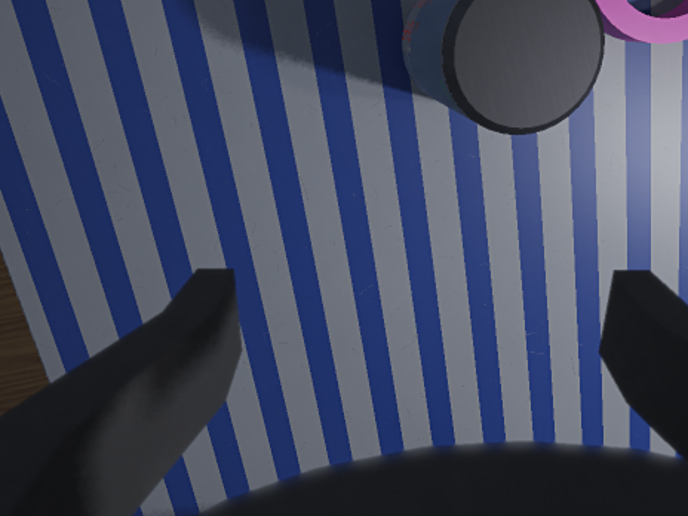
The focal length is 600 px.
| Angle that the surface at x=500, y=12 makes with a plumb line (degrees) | 90 degrees |
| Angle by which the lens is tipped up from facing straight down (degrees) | 23 degrees |
